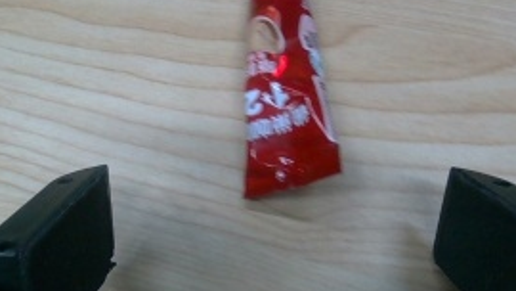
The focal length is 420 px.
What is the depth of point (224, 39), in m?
0.141
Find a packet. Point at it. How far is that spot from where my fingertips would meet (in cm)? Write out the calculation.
Where the fingertips would meet: pixel (265, 204), depth ≈ 11.2 cm
Packet: pixel (287, 106), depth ≈ 11.0 cm
Ahead = object depth − fingertip depth = 11.0 − 11.2 = -0.2 cm
Right of the fingertips ≈ 0.6 cm
Down from the fingertips ≈ -2.6 cm
Straight-line distance = √(ahead² + right² + down²) = √((-0.2)² + 0.6² + (-2.6)²) = 2.7 cm
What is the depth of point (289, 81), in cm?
11.4
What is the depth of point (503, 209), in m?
0.071
